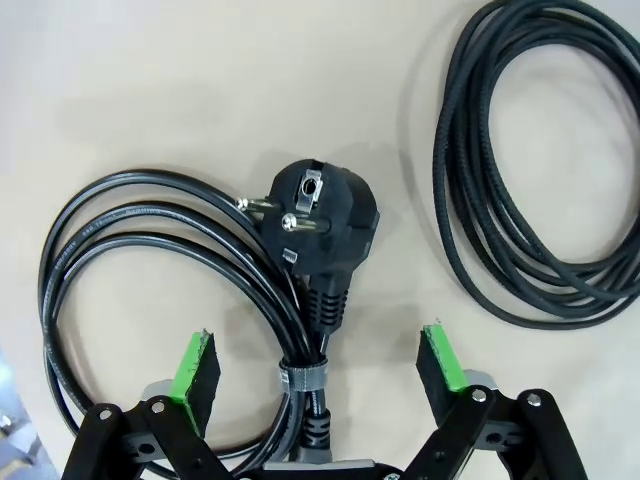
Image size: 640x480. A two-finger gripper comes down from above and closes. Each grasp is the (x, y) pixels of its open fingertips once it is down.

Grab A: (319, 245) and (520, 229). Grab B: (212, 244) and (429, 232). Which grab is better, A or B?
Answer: B

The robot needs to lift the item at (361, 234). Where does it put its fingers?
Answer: [[246, 247], [390, 175]]

